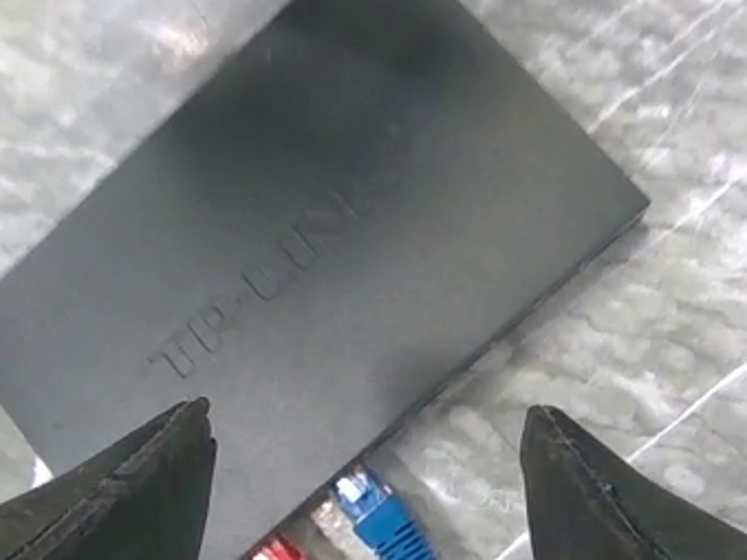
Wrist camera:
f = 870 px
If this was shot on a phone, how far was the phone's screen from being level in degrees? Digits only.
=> 14
